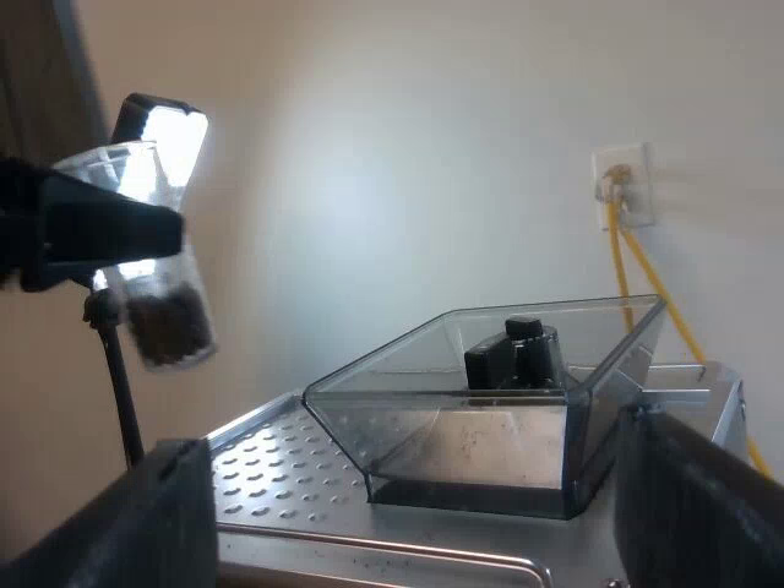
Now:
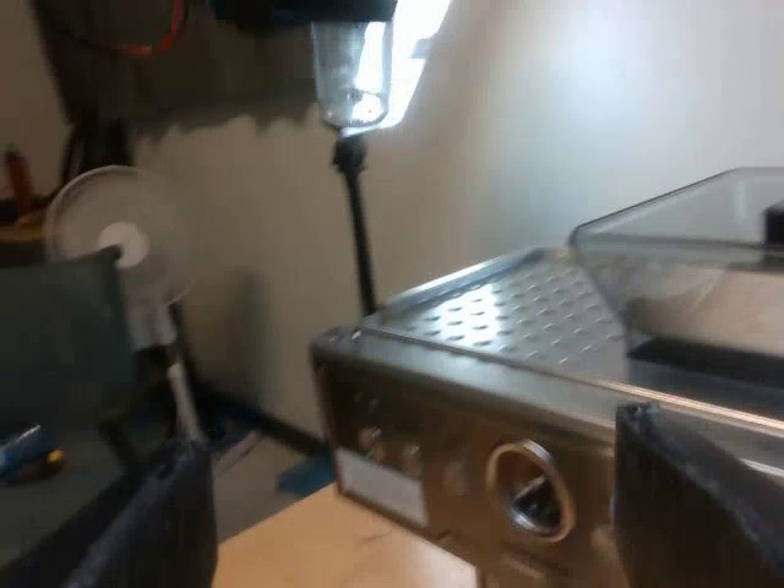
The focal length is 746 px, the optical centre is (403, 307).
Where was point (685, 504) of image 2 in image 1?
on the gripper
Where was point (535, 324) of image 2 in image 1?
[288, 478]
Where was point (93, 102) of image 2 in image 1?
out of view
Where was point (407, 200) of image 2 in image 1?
hidden
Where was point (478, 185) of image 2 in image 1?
[246, 328]
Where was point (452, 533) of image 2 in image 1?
out of view
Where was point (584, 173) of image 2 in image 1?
[346, 309]
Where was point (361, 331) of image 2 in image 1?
hidden
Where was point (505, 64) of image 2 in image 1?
[259, 213]
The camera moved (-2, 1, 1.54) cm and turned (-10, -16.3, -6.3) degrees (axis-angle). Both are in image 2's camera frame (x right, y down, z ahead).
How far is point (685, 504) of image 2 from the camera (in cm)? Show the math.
Same point in image 1: it moves with the camera, so can't triangulate
Depth: about 9.1 cm
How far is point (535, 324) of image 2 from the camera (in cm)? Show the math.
Same point in image 1: (288, 478)
Lens distortion: small
Without the rotation = (288, 478) rotated by (10, 16.3, 6.3) degrees = (491, 342)
Disparity in x = 491 - 535 = -44 px
Pixels from centre = 491 - 403 = 88 px
Depth = (focal length * move right - pixels from centre * move ahead) / disparity = (746 * (-2) - 88 * 1.54) / (-44) = (-1492 - 135.52) / (-44) = -1627.52 / (-44) = 37.0 cm
